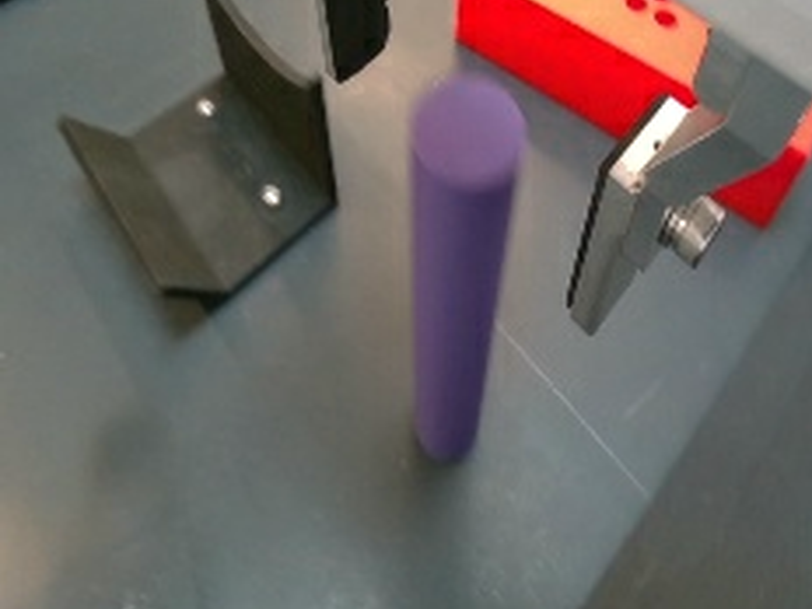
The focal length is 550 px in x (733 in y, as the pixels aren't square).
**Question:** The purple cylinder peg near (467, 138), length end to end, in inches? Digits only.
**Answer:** 5.5

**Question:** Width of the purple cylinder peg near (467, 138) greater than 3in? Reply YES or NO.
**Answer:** NO

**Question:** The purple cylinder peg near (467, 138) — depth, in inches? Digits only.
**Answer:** 5.9

